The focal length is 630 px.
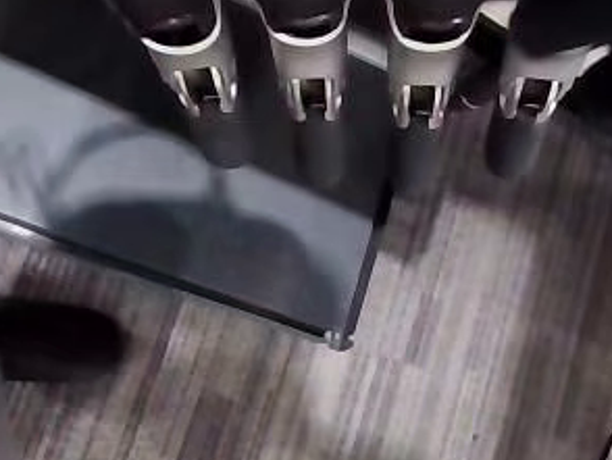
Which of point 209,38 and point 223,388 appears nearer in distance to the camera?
point 209,38

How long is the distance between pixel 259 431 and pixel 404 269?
0.26 metres

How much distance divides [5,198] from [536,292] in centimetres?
61.5

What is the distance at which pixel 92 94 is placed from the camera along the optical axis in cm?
52.1

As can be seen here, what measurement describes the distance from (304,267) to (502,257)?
36.1 centimetres

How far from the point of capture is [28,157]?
0.50 m

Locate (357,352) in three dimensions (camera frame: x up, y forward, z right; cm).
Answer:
(-14.1, 71.4, 5.9)

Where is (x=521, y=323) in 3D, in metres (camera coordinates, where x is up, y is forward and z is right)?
(-0.121, 0.793, 0.283)

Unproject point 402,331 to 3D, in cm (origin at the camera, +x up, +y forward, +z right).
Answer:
(-12.1, 73.7, 11.5)

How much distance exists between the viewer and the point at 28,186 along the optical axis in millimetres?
495

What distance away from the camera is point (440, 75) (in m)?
0.13

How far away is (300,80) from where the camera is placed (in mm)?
138

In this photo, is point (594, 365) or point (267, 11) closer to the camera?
point (267, 11)

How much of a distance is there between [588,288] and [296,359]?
1.428 feet

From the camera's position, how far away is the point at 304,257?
0.55 metres

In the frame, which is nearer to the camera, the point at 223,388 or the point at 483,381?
the point at 223,388

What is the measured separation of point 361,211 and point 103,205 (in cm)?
20.9

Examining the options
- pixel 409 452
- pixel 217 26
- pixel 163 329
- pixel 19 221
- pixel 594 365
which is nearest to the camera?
pixel 217 26

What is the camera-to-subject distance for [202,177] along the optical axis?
1.754 ft

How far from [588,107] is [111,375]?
23.91 inches

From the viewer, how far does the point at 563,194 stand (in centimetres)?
85.1

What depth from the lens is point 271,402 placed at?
67.0 cm

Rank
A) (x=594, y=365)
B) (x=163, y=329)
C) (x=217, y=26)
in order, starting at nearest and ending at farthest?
(x=217, y=26), (x=163, y=329), (x=594, y=365)
